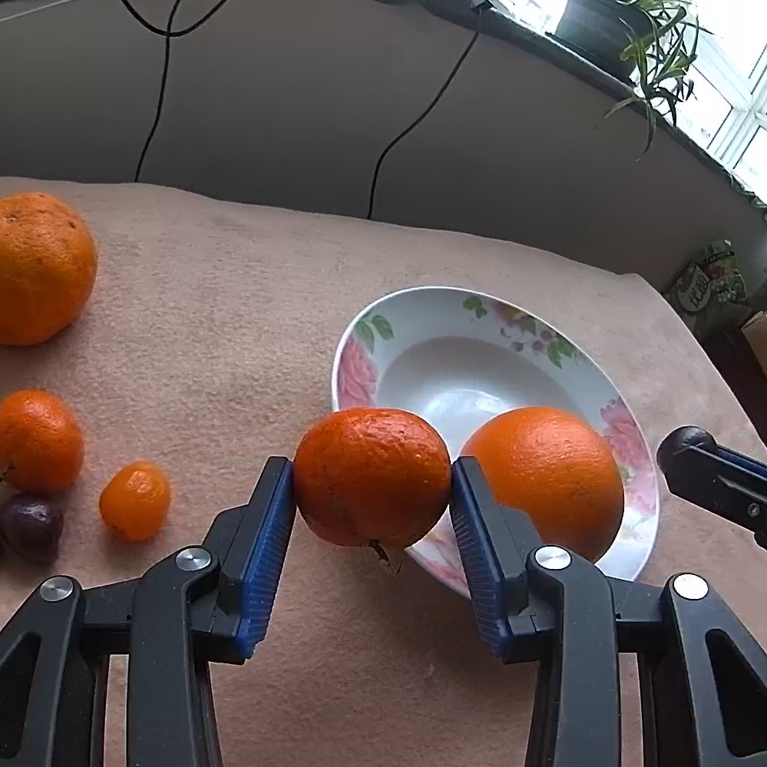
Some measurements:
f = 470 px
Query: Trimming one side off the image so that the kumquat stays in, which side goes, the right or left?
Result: right
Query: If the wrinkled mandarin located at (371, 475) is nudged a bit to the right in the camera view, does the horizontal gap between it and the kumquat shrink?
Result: no
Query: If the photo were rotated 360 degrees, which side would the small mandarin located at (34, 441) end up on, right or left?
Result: left
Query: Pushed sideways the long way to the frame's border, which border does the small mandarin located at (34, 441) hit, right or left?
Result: right
